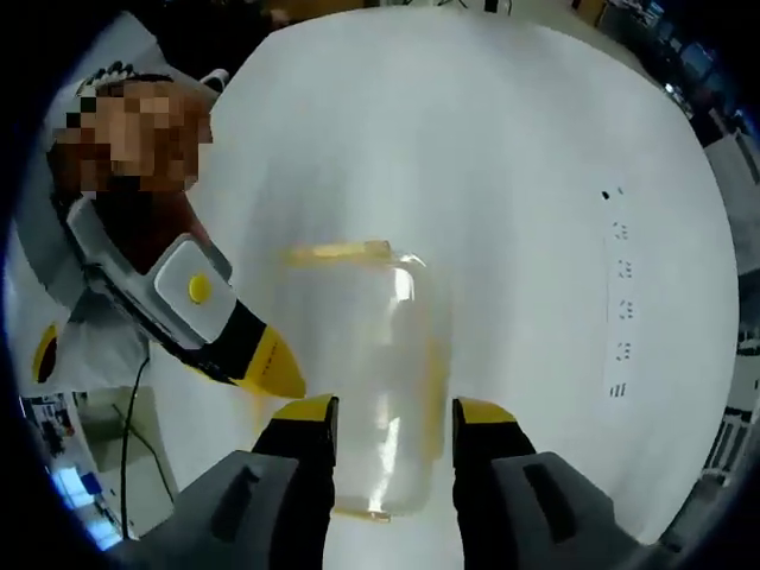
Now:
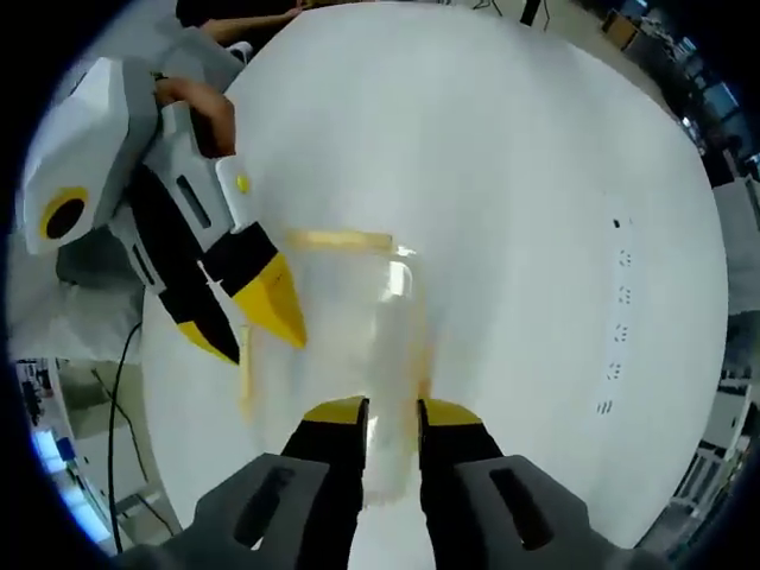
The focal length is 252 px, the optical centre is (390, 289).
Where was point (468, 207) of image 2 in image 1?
[464, 198]
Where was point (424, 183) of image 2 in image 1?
[416, 180]
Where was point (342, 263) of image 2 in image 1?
[344, 272]
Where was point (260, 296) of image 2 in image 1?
moved
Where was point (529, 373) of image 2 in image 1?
[549, 361]
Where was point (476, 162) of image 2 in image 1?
[466, 151]
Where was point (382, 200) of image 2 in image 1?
[376, 203]
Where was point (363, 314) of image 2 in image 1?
[372, 321]
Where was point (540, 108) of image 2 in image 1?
[522, 89]
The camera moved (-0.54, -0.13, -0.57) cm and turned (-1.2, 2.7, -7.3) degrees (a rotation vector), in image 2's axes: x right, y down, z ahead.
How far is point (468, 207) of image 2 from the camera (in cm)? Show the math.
Same point in image 1: (464, 198)
Lens distortion: small
Without the rotation = (464, 198) rotated by (1.2, -2.7, 7.3) degrees = (463, 203)
Parallax in x = 463 - 468 = -5 px, too small to triangulate
Depth ≈ 20.6 cm
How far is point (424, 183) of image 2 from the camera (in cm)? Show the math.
Same point in image 1: (416, 180)
Lens distortion: too large to triangulate
Depth ≈ 21.1 cm
